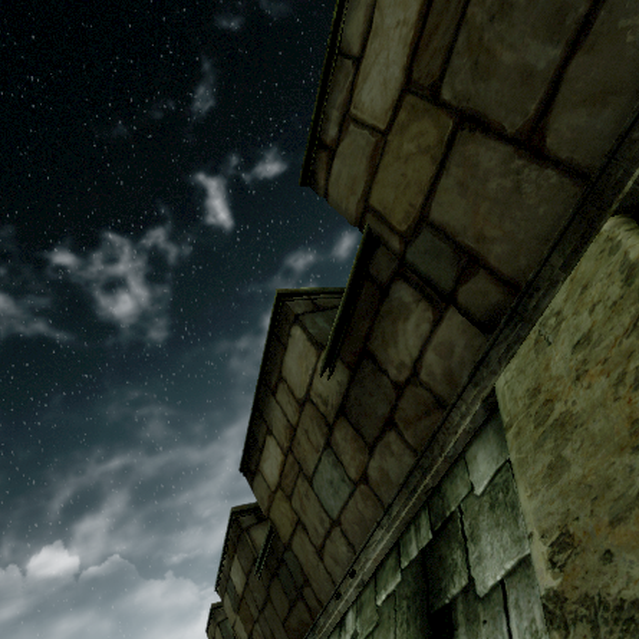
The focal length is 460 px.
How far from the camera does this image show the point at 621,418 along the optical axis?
3.83 ft

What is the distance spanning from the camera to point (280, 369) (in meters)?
4.11

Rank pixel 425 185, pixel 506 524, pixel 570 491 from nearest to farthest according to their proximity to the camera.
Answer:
pixel 570 491 → pixel 506 524 → pixel 425 185

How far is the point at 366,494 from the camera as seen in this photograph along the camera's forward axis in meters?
3.28

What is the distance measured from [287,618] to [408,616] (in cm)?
341

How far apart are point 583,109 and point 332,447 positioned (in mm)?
2700

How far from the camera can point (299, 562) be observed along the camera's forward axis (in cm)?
448

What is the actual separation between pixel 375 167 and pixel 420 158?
0.35 m

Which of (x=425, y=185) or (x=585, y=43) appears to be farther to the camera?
(x=425, y=185)

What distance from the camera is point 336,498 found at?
3654mm

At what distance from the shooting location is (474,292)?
2.22m

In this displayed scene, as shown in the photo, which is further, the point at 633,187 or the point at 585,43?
the point at 585,43

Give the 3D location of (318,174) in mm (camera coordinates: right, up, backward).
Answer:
(-16, 960, -3107)

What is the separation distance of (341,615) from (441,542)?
1.85 metres

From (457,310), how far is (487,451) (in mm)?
744

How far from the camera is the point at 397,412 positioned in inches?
112

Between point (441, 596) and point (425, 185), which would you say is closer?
point (441, 596)

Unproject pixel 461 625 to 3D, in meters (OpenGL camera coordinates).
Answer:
(0.56, -1.21, -1.78)

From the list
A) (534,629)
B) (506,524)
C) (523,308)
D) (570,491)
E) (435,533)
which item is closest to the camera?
(570,491)

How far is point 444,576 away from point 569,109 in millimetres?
1955

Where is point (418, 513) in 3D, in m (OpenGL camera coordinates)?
(0.52, -1.04, -2.43)

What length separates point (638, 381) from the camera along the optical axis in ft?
3.77

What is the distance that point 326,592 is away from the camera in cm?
408
